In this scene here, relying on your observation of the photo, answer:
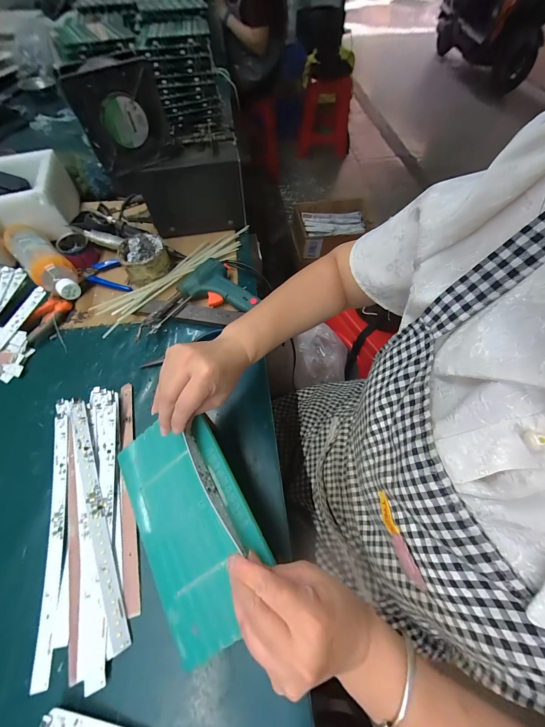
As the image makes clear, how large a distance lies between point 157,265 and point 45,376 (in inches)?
10.19

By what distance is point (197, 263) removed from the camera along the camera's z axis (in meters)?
0.525

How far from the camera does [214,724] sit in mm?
259

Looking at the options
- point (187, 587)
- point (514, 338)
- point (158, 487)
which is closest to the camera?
point (514, 338)

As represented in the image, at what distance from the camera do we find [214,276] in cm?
47.8

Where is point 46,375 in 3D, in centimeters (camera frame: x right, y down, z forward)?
(-36.9, 1.9, 44.0)

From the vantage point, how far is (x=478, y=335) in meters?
0.188

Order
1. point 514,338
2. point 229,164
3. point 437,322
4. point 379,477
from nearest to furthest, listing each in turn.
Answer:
point 514,338
point 437,322
point 379,477
point 229,164

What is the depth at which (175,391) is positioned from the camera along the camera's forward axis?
0.886 ft

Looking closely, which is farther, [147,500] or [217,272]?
[217,272]

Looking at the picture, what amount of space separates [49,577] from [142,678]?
15.1 centimetres

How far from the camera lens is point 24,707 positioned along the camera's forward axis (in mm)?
264

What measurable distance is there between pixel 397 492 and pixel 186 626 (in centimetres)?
25.2

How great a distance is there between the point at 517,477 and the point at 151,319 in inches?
18.88

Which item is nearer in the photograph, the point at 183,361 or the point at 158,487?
the point at 183,361

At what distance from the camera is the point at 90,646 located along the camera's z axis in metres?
0.280

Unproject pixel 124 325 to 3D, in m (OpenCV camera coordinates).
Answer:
(-0.263, -0.067, 0.481)

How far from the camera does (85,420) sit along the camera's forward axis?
367 mm

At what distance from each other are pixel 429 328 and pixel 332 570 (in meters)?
0.360

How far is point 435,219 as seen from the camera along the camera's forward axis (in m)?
0.223

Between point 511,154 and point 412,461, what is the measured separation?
8.96 inches

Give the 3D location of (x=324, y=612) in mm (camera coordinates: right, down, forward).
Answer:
(39, 185, 200)

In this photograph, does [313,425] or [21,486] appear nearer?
[21,486]
